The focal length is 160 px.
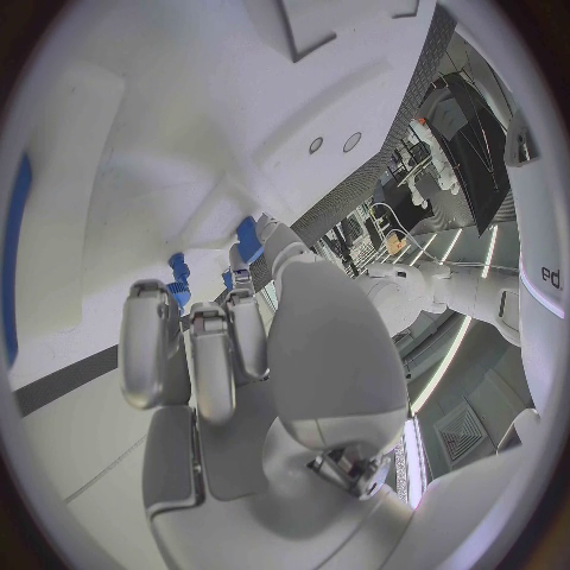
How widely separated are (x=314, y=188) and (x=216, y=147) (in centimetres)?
13.0

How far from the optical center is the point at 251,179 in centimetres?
10.1

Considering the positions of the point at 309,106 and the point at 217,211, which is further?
the point at 217,211

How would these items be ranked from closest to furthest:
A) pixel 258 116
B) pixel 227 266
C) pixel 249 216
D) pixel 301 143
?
pixel 258 116, pixel 301 143, pixel 249 216, pixel 227 266

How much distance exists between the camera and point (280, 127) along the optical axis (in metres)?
0.075

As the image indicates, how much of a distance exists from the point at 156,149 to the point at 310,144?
0.096 m

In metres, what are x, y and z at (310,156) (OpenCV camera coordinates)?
(0.025, -0.081, 0.110)

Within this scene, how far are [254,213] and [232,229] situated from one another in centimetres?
2.4

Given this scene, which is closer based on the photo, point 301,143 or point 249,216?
point 301,143

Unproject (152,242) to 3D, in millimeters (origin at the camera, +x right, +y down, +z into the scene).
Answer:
(-84, -22, 85)

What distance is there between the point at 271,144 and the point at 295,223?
18.6 cm

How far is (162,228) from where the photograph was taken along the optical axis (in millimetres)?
83

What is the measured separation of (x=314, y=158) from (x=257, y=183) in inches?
2.04

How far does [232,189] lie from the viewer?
98 mm

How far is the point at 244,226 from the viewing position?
13.5cm

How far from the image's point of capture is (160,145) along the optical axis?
46 millimetres

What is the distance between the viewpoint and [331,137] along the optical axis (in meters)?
0.101

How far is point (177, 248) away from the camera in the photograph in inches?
4.36

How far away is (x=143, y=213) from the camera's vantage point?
0.210 feet

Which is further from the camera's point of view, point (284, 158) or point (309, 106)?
point (284, 158)

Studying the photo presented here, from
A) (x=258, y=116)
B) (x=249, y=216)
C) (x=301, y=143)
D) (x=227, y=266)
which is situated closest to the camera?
(x=258, y=116)

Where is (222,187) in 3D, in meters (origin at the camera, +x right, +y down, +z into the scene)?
(-0.036, -0.050, 0.092)

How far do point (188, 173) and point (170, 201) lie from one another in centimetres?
1.7
